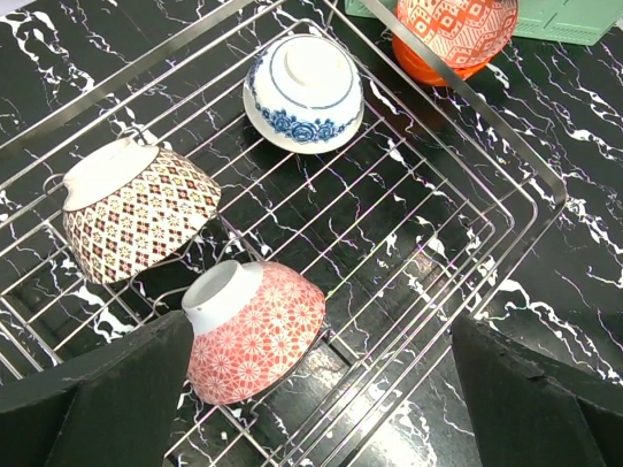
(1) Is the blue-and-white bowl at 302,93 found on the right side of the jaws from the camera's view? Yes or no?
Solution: no
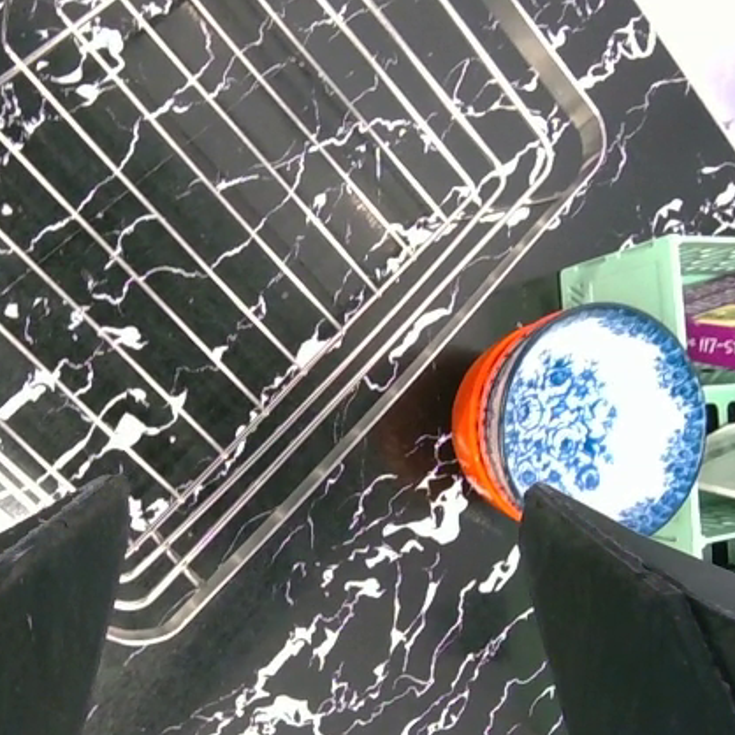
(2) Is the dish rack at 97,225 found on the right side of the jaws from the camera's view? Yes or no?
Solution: no
